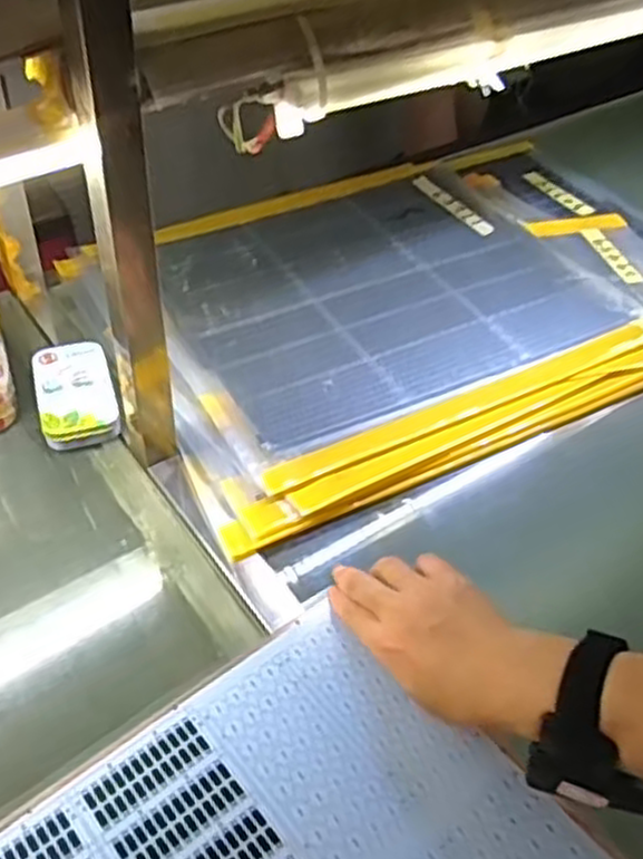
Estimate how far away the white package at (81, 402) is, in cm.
70.4
